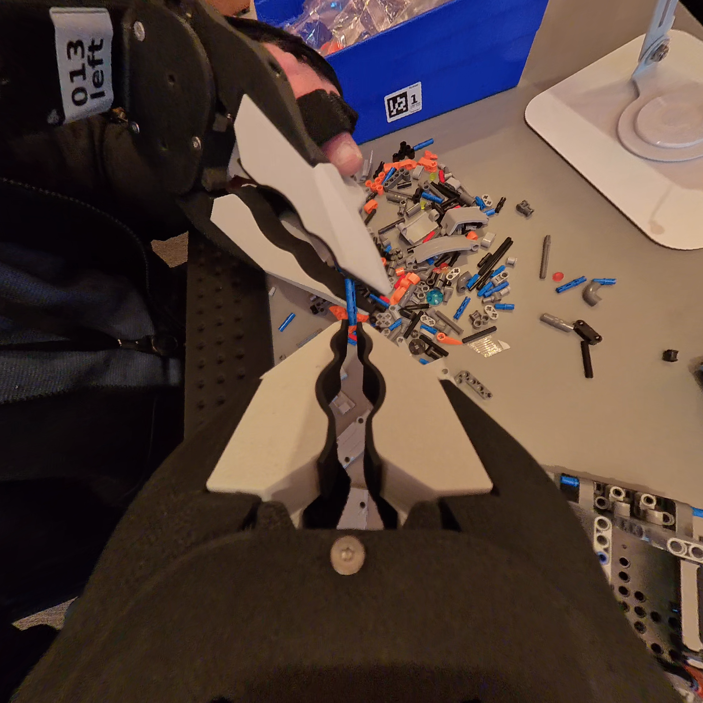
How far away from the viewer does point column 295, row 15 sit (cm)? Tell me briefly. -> The depth is 38.6 centimetres.
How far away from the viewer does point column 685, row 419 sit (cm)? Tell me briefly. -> The depth is 21.6 centimetres.
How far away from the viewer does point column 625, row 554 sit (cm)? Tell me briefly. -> The depth is 18.6 centimetres.
